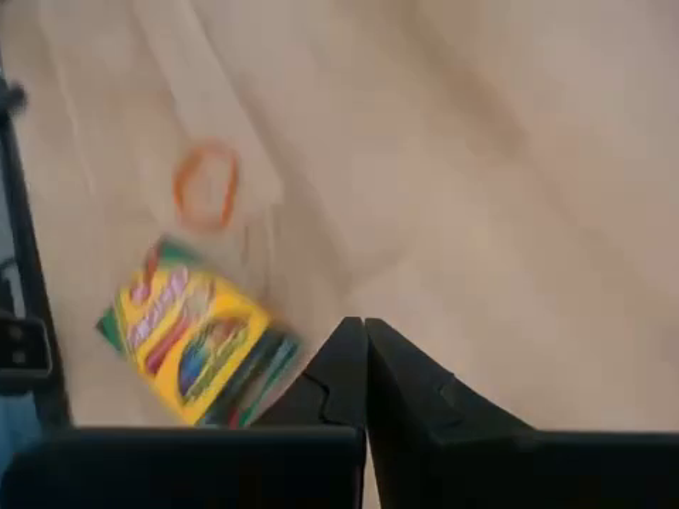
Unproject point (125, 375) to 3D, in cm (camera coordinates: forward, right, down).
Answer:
(29.4, -14.0, 7.9)

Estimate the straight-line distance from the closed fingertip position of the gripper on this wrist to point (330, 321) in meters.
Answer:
0.158

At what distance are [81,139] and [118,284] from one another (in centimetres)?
14.2

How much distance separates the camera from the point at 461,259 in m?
0.256

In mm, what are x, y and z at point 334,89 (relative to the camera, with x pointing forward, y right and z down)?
(315, -4, -113)

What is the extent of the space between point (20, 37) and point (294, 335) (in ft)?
1.400

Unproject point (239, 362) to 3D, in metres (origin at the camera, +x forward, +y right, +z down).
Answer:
(0.246, -0.054, 0.059)

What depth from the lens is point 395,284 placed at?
262 mm

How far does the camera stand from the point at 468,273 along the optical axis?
252mm

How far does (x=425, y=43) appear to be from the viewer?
30.6 centimetres

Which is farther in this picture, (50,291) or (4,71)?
(4,71)

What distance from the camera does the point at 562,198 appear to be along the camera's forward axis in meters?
0.250

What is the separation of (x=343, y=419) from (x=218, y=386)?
20.2cm

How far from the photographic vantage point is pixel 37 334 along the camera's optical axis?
11.92 inches

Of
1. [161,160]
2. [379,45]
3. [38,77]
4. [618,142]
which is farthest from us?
[38,77]

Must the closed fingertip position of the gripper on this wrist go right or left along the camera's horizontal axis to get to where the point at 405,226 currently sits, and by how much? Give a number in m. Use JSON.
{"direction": "right", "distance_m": 0.031}

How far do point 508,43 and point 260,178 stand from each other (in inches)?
7.07

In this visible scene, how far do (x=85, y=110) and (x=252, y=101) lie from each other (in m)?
0.160

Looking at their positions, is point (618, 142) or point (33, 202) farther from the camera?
point (33, 202)

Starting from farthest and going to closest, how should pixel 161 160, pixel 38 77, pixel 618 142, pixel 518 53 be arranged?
pixel 38 77, pixel 161 160, pixel 518 53, pixel 618 142

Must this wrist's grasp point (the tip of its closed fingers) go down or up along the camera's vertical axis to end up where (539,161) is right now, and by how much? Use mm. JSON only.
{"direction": "up", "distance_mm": 71}

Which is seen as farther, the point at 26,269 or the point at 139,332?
the point at 26,269

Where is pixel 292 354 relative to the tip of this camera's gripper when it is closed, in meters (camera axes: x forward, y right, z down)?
(0.152, -0.035, 0.038)

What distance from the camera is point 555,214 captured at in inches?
9.80

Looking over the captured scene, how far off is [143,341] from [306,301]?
0.098 m

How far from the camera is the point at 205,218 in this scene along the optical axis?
1.025 ft

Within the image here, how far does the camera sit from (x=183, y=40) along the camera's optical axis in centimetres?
37.3
